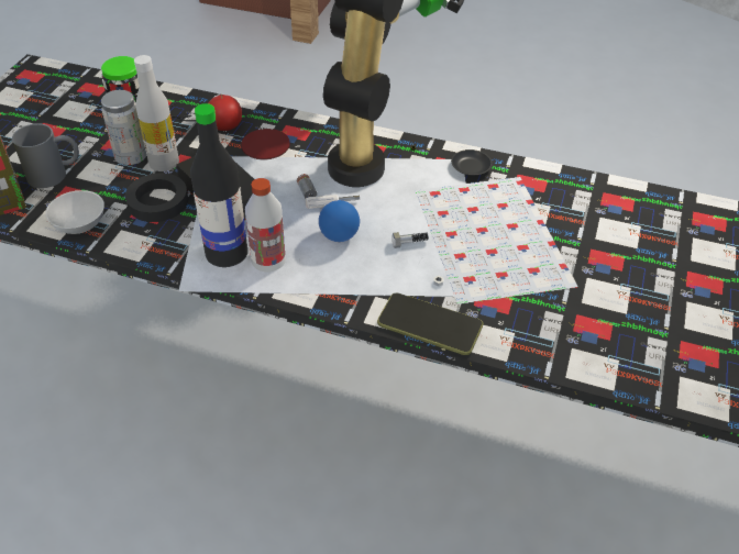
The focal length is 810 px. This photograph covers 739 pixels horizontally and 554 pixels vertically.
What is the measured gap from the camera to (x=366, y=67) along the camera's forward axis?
1397 millimetres

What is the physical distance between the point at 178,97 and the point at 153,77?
305mm

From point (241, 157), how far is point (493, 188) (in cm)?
50.1

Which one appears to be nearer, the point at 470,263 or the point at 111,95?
the point at 470,263

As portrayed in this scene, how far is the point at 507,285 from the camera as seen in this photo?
4.510 feet

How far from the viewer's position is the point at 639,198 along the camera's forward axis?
153.7 cm

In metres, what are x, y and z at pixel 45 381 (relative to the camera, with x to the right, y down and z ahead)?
(-0.802, 0.260, 1.964)

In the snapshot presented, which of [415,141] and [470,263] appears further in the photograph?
[415,141]

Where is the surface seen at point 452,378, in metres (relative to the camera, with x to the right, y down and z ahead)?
(0.205, 0.251, 1.997)

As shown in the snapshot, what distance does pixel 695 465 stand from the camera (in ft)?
6.048

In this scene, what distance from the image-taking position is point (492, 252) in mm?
1429

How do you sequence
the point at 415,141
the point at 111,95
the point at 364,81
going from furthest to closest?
1. the point at 415,141
2. the point at 111,95
3. the point at 364,81

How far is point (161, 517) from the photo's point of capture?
67.87 inches

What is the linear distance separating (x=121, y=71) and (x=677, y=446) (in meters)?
1.483

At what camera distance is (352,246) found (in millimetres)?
1433

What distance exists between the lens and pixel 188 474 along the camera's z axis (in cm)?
179.7

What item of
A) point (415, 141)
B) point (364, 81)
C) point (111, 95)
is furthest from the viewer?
point (415, 141)

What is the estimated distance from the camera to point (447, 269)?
1.397 metres

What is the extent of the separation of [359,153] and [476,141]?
1233 mm

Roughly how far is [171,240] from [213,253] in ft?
0.380

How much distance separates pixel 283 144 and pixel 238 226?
343 mm

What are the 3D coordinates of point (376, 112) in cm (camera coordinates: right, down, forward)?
(1.3, -29.6, 145.0)
